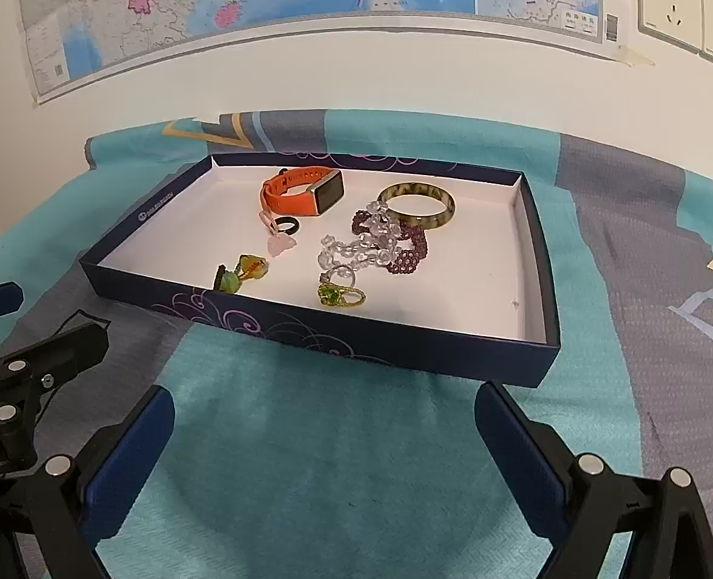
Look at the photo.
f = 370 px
Q: What's the 3D distance the spot at (x=418, y=562) to the spot at (x=624, y=214)? Tell me briefly.
A: roughly 0.324m
Q: Please report the distance between the lens and the spot at (x=286, y=326). Tell me briefly.
A: Roughly 0.181m from the viewpoint.
Q: Please compute the straight-line distance between the spot at (x=286, y=326) and the spot at (x=99, y=56). Tell me briefly.
A: Close to 0.560m.
